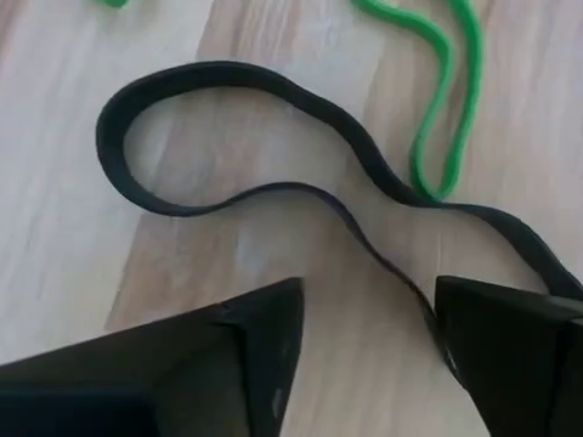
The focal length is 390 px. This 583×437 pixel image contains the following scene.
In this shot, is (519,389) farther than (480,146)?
No

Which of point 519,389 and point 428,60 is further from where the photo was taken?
point 428,60

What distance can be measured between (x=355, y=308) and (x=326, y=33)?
2.77 inches

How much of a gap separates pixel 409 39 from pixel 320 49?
0.077ft

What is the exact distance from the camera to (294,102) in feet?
0.318

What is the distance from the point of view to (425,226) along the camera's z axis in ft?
0.336

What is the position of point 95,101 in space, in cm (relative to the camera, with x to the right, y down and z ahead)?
(-4.5, -2.7, 9.4)

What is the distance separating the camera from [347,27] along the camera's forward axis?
0.318ft

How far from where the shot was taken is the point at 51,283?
97 millimetres

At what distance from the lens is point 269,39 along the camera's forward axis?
3.78 inches

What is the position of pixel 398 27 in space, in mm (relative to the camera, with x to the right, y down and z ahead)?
(27, -49, 98)

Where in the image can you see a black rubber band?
[231,68]

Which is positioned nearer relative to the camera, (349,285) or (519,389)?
(519,389)

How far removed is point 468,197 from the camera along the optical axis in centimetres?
10.3

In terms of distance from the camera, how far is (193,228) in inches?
3.87

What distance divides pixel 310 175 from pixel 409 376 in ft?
0.202

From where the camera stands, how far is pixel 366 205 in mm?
101

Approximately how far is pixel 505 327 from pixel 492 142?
0.182ft
